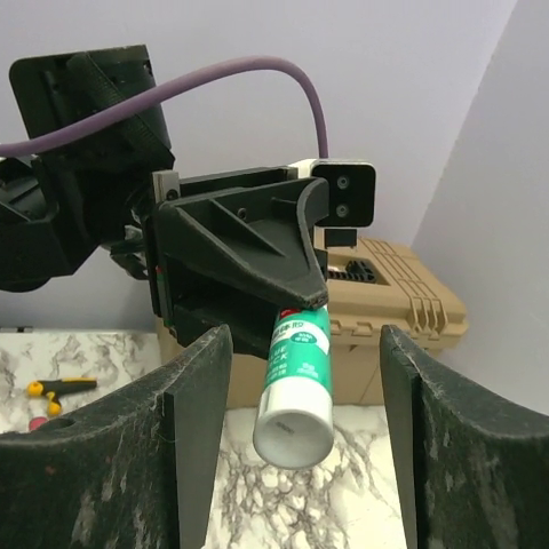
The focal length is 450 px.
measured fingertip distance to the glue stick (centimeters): 3.6
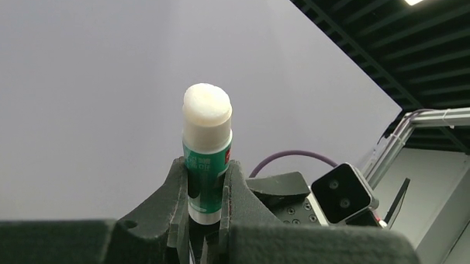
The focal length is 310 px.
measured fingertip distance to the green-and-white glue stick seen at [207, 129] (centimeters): 4.5
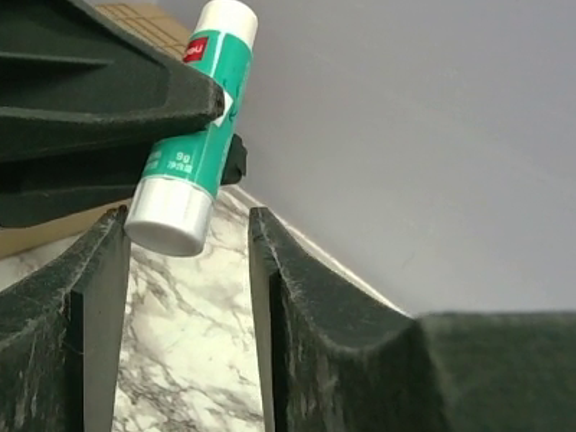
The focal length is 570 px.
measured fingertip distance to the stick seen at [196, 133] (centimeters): 2.5
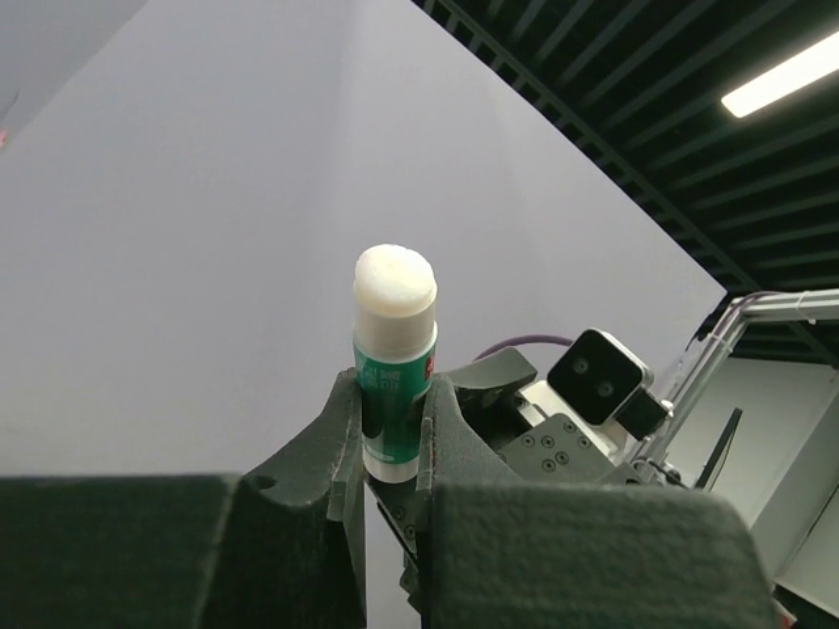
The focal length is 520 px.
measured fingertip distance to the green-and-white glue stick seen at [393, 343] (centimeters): 3.8
